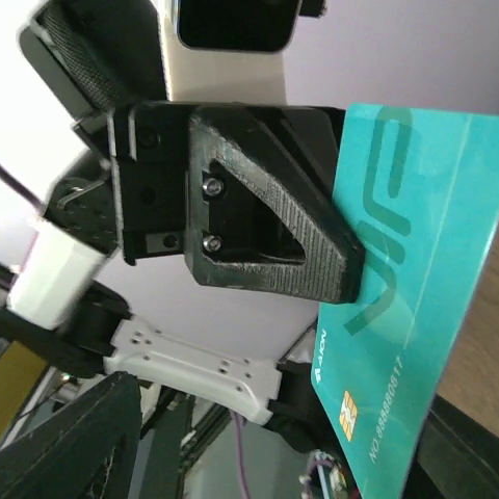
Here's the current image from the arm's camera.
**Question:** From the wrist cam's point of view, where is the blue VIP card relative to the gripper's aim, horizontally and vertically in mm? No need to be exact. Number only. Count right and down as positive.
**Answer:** [+30, -51]

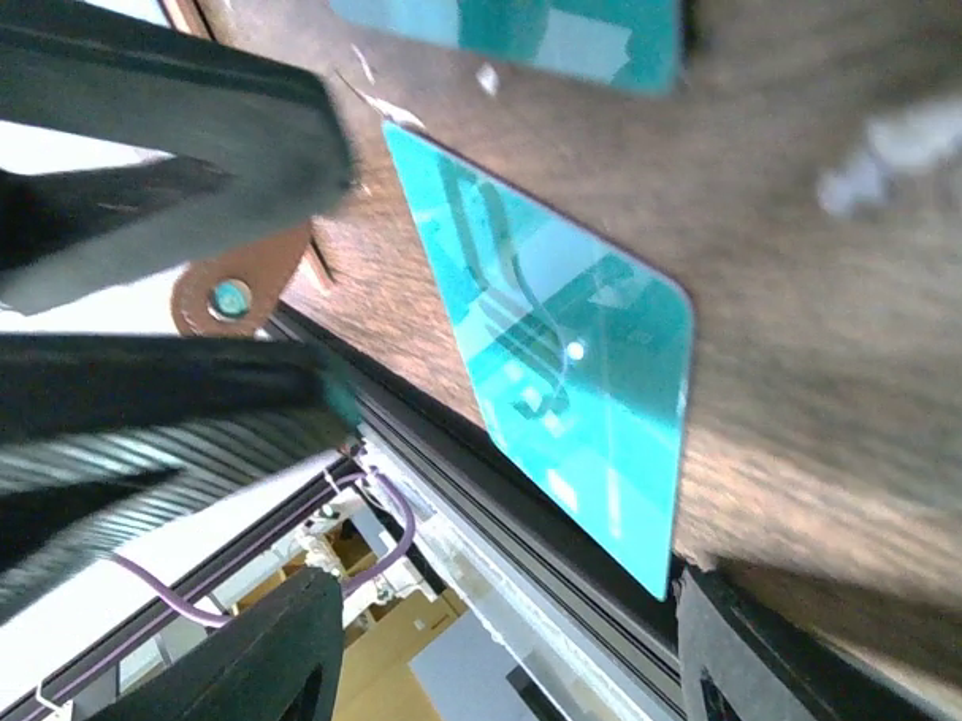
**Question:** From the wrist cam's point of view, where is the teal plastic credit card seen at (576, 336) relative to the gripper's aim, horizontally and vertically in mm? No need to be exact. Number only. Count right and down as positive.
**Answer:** [+8, -42]

